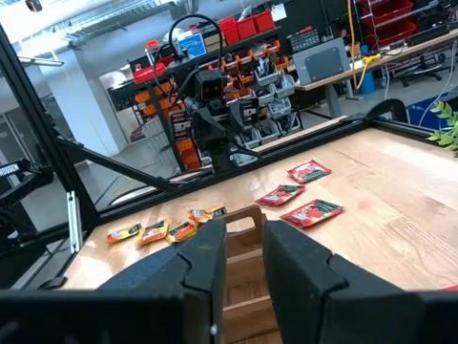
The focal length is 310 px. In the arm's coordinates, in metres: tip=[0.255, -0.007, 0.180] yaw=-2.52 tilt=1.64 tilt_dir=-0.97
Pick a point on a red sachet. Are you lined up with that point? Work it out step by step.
Red sachet: pixel (319, 209)
Spot straight below the gripper: below the picture
Offset right in the picture ≈ 0.091 m
Offset up in the picture ≈ 0.340 m
Picture right, in the arm's axes = (cos(yaw), sin(yaw)) = (cos(-2.52), sin(-2.52)) = (-0.813, -0.582)
Picture up, in the arm's axes = (-sin(yaw), cos(yaw)) = (0.582, -0.813)
Move = offset right × picture right + offset up × picture up = 0.091 × (-0.813, -0.582) + 0.340 × (0.582, -0.813) = (0.124, -0.329) m
Target = tip + move = (0.255, -0.007) + (0.124, -0.329) = (0.379, -0.336) m
Length of the move = √(0.124² + (-0.329)²) = 0.352 m
Lined up (within 0.02 m)? 0.352 ≥ 0.02, so no
